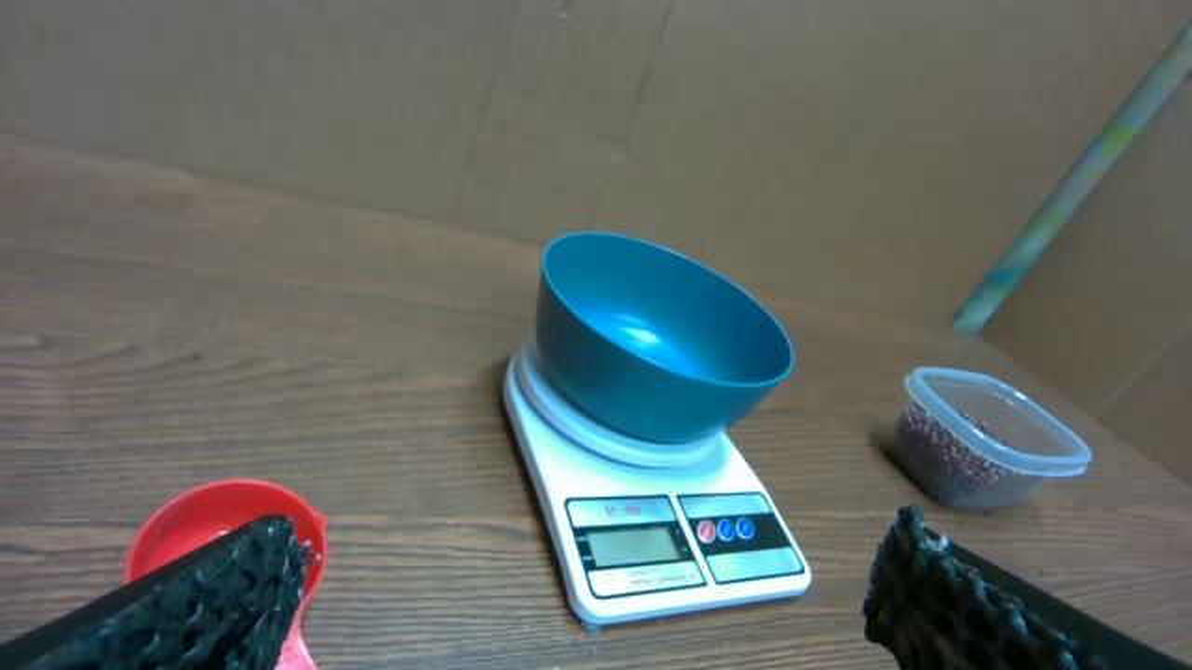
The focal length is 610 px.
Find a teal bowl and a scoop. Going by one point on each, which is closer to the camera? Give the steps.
Teal bowl: at (663, 347), depth: about 45.2 cm
Scoop: at (226, 503), depth: about 23.7 cm
Comparison: 23.7 < 45.2
Closer: scoop
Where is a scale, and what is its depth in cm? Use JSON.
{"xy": [673, 538], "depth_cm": 32.7}
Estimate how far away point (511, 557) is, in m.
0.30
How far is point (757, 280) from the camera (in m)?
0.80
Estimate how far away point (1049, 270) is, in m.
0.97
